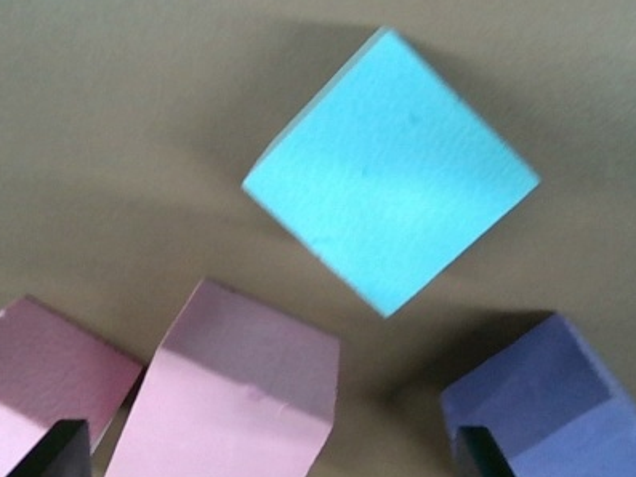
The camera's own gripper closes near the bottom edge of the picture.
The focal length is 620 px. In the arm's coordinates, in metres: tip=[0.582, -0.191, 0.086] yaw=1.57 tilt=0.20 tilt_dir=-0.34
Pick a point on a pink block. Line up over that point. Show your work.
Pink block: pixel (228, 428)
Going straight down, the gripper lands at: (302, 311)
Error right in the image ≈ -0.020 m
Error up in the image ≈ -0.015 m
Image right, in the arm's axes = (cos(yaw), sin(yaw)) = (cos(1.57), sin(1.57)) = (0.001, 1.000)
Image up, in the arm's axes = (-sin(yaw), cos(yaw)) = (-1.000, 0.001)
Move = error right × image right + error up × image up = -0.020 × (0.001, 1.000) + (-0.015) × (-1.000, 0.001) = (0.015, -0.020) m
New position = tip + move = (0.582, -0.191) + (0.015, -0.020) = (0.597, -0.211) m
Length of the move = √(0.015² + (-0.020)²) = 0.025 m
Lined up before the move (within 0.02 m)? 0.025 ≥ 0.02, so no
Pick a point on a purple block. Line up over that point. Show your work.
Purple block: pixel (575, 439)
Going straight down, the gripper lands at: (302, 311)
Error right in the image ≈ 0.092 m
Error up in the image ≈ -0.019 m
Image right, in the arm's axes = (cos(yaw), sin(yaw)) = (cos(1.57), sin(1.57)) = (0.001, 1.000)
Image up, in the arm's axes = (-sin(yaw), cos(yaw)) = (-1.000, 0.001)
Move = error right × image right + error up × image up = 0.092 × (0.001, 1.000) + (-0.019) × (-1.000, 0.001) = (0.019, 0.092) m
New position = tip + move = (0.582, -0.191) + (0.019, 0.092) = (0.601, -0.099) m
Length of the move = √(0.019² + 0.092²) = 0.094 m
Lined up before the move (within 0.02 m)? 0.094 ≥ 0.02, so no
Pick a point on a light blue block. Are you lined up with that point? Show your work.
Light blue block: pixel (388, 176)
Going straight down, the gripper lands at: (302, 311)
Error right in the image ≈ 0.030 m
Error up in the image ≈ 0.069 m
Image right, in the arm's axes = (cos(yaw), sin(yaw)) = (cos(1.57), sin(1.57)) = (0.001, 1.000)
Image up, in the arm's axes = (-sin(yaw), cos(yaw)) = (-1.000, 0.001)
Move = error right × image right + error up × image up = 0.030 × (0.001, 1.000) + 0.069 × (-1.000, 0.001) = (-0.069, 0.030) m
New position = tip + move = (0.582, -0.191) + (-0.069, 0.030) = (0.513, -0.161) m
Length of the move = √((-0.069)² + 0.030²) = 0.075 m
Lined up (within 0.02 m)? 0.075 ≥ 0.02, so no
